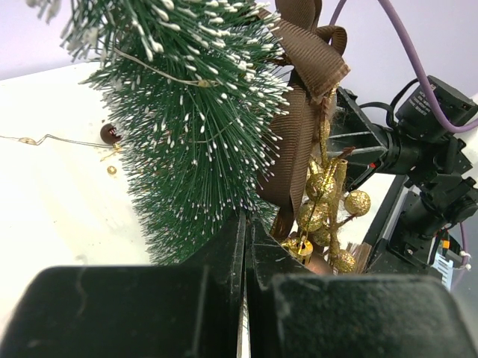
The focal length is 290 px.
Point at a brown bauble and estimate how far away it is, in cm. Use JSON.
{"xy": [108, 136], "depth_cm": 49.1}
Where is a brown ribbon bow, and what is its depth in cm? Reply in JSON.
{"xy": [317, 63], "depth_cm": 11.4}
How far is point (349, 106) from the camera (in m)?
0.298
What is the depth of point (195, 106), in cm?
11.6
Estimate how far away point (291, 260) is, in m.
0.085
